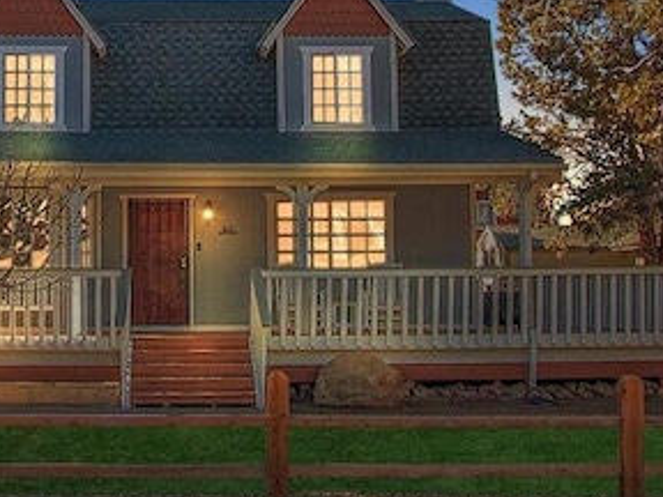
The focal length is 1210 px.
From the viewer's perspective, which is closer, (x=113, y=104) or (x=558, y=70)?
(x=113, y=104)

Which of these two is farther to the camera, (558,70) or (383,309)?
(558,70)

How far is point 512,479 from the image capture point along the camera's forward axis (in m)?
11.2

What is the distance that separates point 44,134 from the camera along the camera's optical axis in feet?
62.7

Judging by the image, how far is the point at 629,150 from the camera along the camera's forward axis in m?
23.8

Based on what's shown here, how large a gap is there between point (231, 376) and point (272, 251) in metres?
2.91

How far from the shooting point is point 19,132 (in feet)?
62.7

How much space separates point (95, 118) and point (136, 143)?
1553 millimetres

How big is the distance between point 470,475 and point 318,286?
29.1 feet

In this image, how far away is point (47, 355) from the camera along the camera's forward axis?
16.6 m

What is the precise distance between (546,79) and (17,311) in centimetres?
1220

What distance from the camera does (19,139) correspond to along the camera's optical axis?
18630mm

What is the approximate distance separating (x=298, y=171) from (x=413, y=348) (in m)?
3.09

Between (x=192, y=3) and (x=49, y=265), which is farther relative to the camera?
(x=192, y=3)

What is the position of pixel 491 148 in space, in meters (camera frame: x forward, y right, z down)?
(19.12, 2.47, -1.57)

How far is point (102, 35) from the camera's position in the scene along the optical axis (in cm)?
2074

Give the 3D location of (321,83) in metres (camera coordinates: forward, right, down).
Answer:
(20.42, -0.18, -2.79)

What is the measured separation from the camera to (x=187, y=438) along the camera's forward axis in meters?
13.6

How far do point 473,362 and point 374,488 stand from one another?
7.19 m

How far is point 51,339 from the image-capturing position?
54.3ft

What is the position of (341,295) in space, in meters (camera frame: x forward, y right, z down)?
(17.21, 0.14, 0.66)
